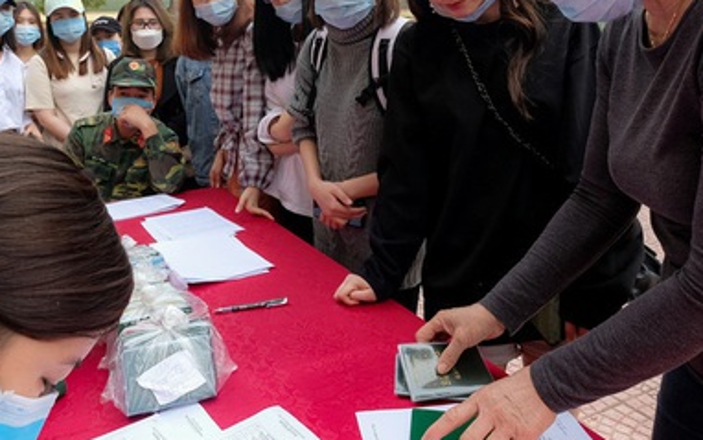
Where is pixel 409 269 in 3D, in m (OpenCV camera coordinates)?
(0.14, 0.12, 1.84)

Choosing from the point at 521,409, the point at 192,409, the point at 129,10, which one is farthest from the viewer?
the point at 129,10

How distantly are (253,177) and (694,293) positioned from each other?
1.88 meters

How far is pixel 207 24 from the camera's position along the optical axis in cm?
276

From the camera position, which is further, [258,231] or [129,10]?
[129,10]

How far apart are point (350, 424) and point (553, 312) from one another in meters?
0.85

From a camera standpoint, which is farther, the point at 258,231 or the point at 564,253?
the point at 258,231

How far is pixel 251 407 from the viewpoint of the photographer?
1.21m

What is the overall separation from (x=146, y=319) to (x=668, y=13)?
1.03 meters

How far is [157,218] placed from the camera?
7.49 feet

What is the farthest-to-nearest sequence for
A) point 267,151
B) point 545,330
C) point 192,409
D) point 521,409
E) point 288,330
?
1. point 267,151
2. point 545,330
3. point 288,330
4. point 192,409
5. point 521,409

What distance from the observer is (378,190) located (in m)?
1.90

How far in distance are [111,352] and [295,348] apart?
0.35 m

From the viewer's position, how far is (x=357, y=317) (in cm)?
153

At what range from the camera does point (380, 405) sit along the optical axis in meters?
1.21

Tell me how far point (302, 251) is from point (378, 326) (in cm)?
53

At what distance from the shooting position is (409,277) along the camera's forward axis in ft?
6.63

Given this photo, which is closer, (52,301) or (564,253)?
(52,301)

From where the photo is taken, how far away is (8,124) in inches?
143

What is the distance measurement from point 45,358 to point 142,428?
0.43 meters

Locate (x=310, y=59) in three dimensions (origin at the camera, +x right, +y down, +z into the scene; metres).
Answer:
(-0.14, -0.53, 2.26)

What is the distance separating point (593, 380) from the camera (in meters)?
0.96

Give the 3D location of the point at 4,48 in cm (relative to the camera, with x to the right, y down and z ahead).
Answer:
(-206, -101, 392)
